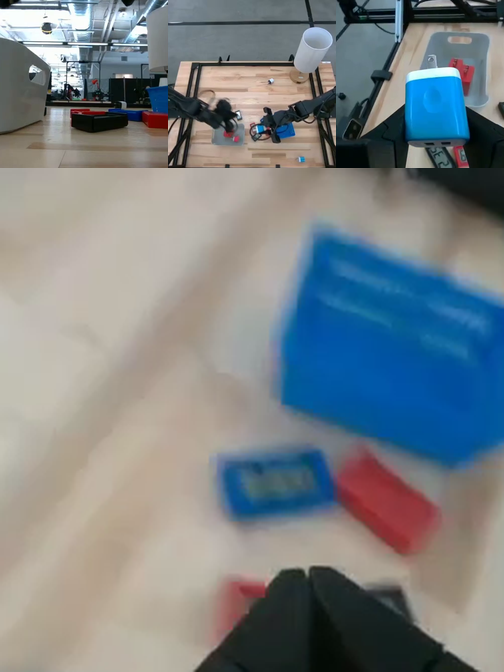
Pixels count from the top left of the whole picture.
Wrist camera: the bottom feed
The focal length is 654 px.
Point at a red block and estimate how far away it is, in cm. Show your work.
Position in the image: (386, 502)
Endpoints: (341, 468), (428, 539)
Apparent span = sqrt((428 - 341)^2 + (539 - 468)^2) = 112 px
Real span: about 6.6 cm
Depth = focal length * real span / apparent span = 654 * 6.6 / 112 = 38.5 cm
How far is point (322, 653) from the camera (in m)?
0.09
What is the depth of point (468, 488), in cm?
42.7
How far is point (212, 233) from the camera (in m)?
0.48
